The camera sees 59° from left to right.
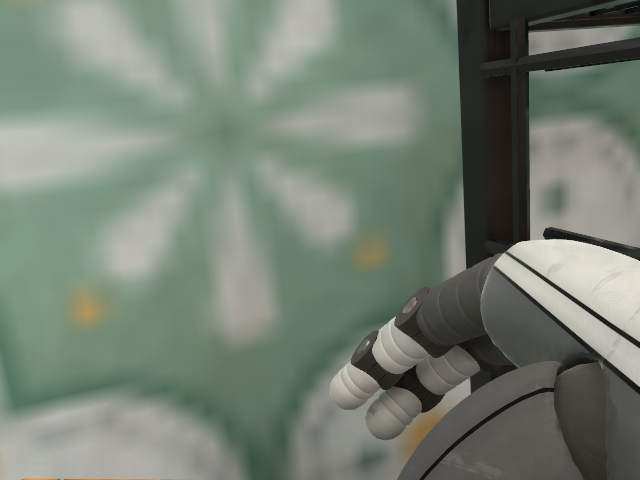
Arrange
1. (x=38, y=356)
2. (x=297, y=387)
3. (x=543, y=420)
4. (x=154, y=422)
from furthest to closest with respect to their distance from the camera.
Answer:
(x=297, y=387)
(x=154, y=422)
(x=38, y=356)
(x=543, y=420)

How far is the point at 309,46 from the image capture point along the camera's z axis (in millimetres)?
273

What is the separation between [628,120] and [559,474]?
33.6 cm

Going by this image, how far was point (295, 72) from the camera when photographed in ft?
0.897

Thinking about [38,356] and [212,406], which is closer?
[38,356]

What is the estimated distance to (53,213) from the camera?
24.9cm

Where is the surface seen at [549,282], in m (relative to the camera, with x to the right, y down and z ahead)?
(0.042, 0.008, 0.103)

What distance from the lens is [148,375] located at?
277mm

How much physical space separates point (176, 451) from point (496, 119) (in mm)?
224

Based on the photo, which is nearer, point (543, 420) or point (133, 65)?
point (543, 420)

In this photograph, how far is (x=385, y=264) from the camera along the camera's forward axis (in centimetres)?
31.0

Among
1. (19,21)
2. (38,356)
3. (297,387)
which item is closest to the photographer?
(19,21)

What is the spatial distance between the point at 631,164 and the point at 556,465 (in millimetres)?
338

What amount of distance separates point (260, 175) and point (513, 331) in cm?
18.9

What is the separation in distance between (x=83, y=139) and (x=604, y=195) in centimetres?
30.3

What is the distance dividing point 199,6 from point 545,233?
18.2 cm

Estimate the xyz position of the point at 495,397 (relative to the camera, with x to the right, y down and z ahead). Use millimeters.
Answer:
(26, 23, 84)

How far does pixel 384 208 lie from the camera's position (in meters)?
0.304

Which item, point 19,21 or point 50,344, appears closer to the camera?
point 19,21

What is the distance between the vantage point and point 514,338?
10.8cm

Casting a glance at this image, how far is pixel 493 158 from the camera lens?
238 millimetres

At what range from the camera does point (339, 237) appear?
298mm

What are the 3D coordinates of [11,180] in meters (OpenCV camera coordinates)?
(-0.132, -0.025, 0.241)
